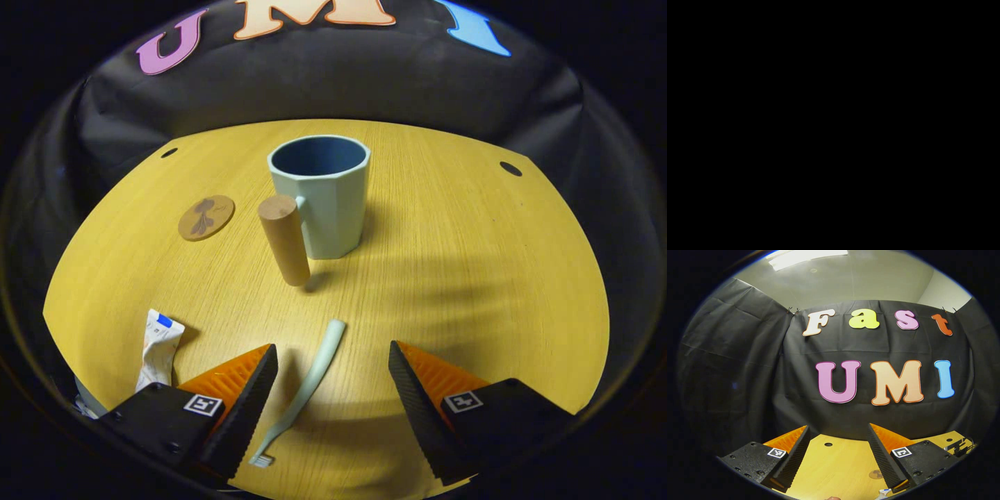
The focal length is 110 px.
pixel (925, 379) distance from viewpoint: 0.52 m
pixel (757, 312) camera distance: 0.59 m
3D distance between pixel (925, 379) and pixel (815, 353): 0.79 m
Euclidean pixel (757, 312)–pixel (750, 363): 0.47 m
